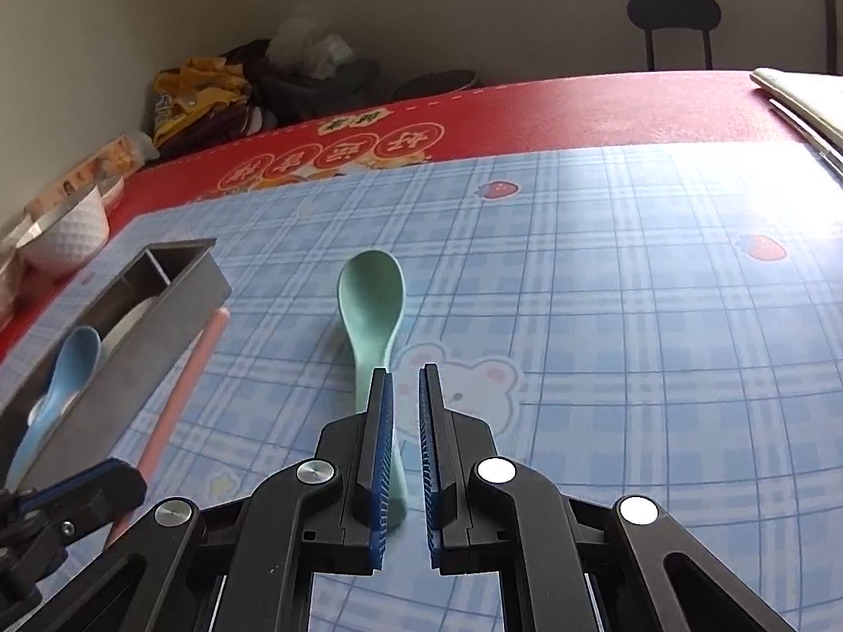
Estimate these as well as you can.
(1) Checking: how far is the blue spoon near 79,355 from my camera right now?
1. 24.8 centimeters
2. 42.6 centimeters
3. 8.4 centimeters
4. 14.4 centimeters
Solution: 1.
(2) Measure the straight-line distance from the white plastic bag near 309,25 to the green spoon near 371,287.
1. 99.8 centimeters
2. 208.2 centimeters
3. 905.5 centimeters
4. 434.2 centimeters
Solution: 1.
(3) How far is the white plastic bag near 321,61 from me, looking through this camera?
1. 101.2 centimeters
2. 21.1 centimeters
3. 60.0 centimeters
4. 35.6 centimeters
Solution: 1.
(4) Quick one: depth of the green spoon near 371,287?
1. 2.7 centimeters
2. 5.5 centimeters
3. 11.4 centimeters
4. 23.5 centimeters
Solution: 4.
